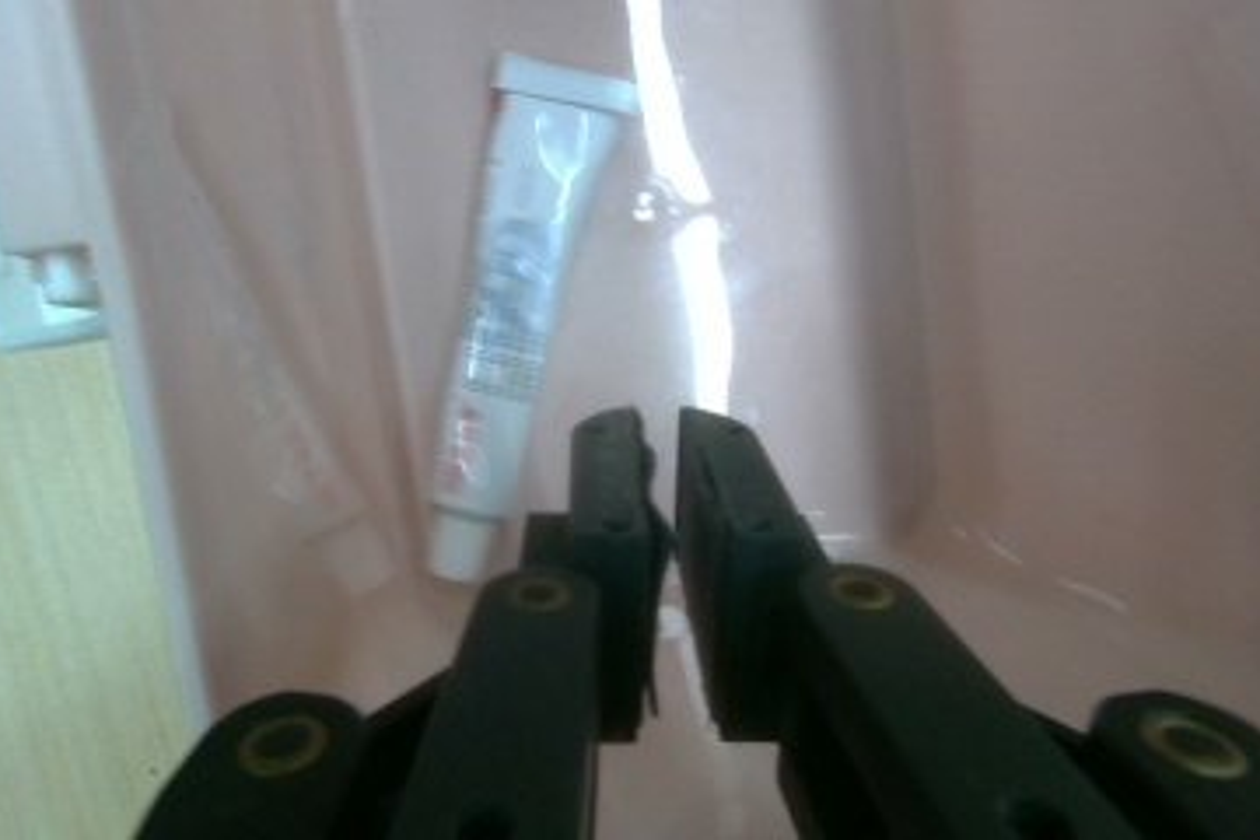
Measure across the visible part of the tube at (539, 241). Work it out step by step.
Physical size: about 11.3 cm
Opposite edges: (500, 515), (564, 68)
Size in the image = sqrt((564 - 500)^2 + (515 - 68)^2) = 452 px
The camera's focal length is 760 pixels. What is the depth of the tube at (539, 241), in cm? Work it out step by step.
Depth = focal length * physical size / size in the image = 760 * 11.3 / 452 = 19.0 cm
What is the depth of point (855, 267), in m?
0.206
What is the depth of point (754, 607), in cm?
7.5
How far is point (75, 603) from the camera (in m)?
0.204
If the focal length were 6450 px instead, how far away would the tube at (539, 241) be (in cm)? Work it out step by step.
Depth = focal length * physical size / size in the image = 6450 * 11.3 / 452 = 161.2 cm
